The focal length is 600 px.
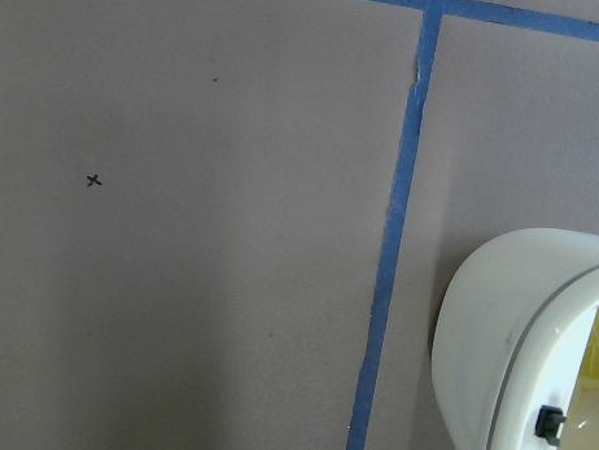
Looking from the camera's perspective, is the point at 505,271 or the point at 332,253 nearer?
the point at 505,271

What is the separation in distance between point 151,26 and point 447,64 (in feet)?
0.53

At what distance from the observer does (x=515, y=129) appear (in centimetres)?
32.5

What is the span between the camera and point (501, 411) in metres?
0.21

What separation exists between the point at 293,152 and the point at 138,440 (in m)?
0.18

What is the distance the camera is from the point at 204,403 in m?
0.35

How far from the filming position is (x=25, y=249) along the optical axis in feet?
1.09

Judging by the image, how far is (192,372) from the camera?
0.34 metres

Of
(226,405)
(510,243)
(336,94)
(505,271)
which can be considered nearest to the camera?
(505,271)

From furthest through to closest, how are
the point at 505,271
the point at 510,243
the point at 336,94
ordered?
the point at 336,94
the point at 510,243
the point at 505,271

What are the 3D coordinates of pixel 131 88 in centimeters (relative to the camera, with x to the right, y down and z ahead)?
(-8.9, -7.3, 32.1)

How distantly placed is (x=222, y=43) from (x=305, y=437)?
8.87 inches

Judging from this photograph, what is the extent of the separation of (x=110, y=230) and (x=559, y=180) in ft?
0.82

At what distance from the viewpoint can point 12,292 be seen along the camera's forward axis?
337 millimetres

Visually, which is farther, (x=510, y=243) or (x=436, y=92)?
(x=436, y=92)

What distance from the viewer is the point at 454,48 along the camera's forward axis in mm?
319

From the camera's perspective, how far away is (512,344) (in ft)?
0.71

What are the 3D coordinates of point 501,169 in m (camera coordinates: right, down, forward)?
(0.112, -0.031, 0.328)

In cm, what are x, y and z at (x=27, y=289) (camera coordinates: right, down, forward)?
(-14.9, 3.5, 33.6)

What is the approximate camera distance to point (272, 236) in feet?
1.09

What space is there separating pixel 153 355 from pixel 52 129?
135 mm

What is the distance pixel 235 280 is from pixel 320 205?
0.06 meters
